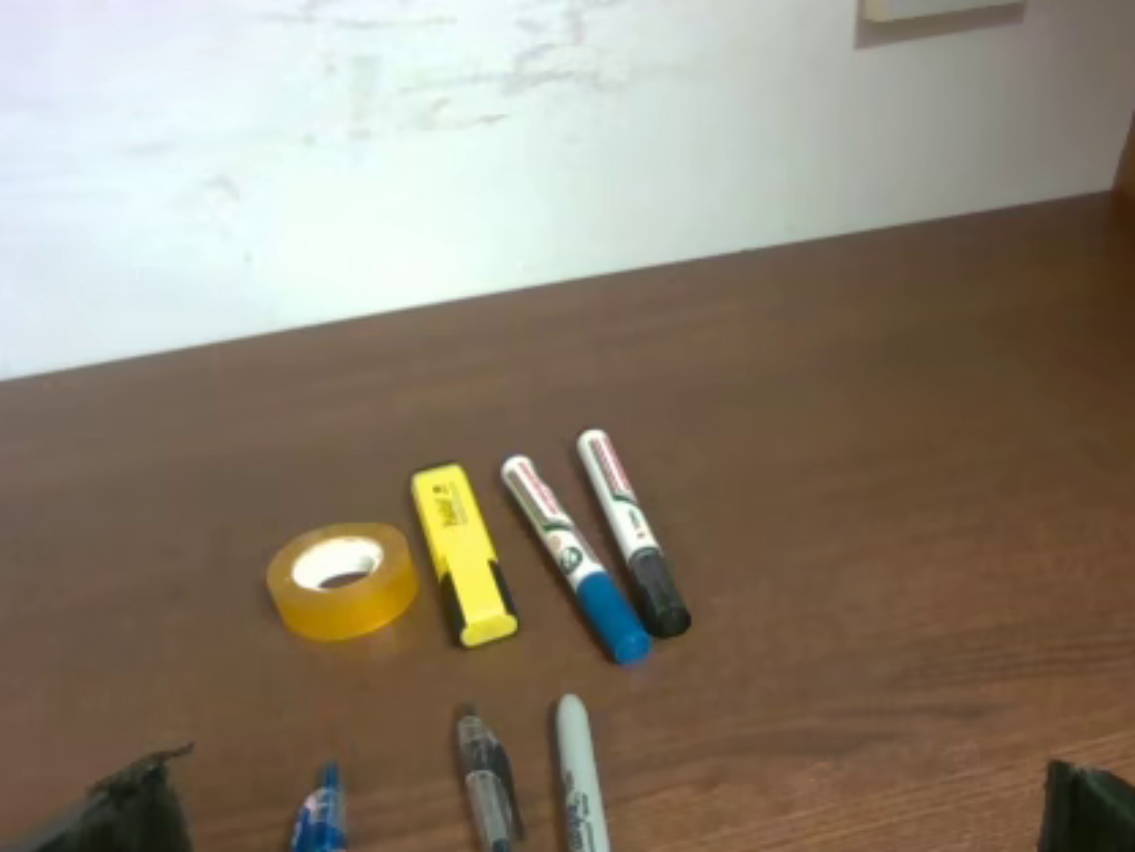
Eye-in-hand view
Q1. How far back from the lens is the tape roll (centimeters)?
A1. approx. 36.8 cm

Q2. How wide does the hand have to open to take the tape roll (centimeters)?
A2. approx. 5.5 cm

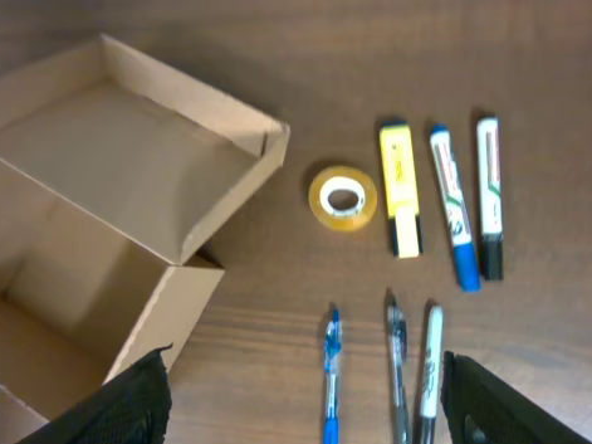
Q3. How far back from the lens is the tape roll (centimeters)?
A3. approx. 34.4 cm

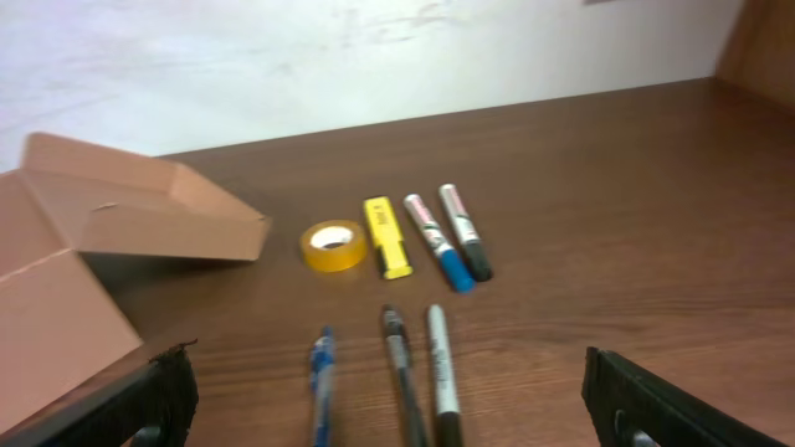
Q4. How far back from the lens is the box (centimeters)?
A4. approx. 28.8 cm

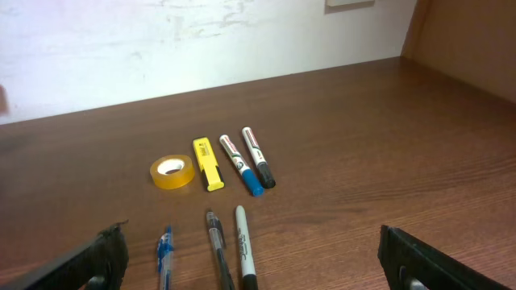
Q5. How far back from the lens is the tape roll (centimeters)?
A5. approx. 37.1 cm

